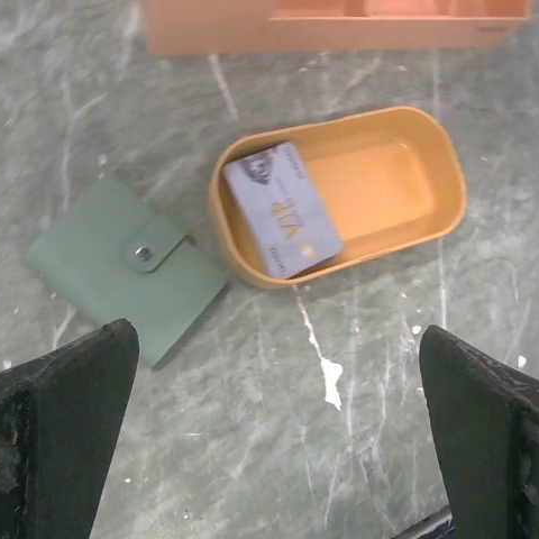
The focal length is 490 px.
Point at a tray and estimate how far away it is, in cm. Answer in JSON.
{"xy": [380, 157], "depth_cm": 39.3}
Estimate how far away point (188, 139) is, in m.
0.35
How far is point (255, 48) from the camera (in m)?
0.37
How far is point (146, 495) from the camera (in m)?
0.30
